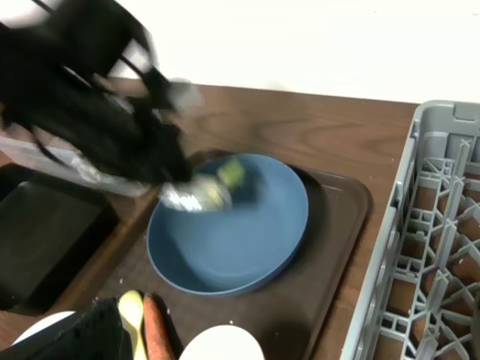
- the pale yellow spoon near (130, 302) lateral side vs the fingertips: left
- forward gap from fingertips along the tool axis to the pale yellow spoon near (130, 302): 0.264 meters
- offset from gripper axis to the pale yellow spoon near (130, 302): left 0.194 meters / down 0.223 meters
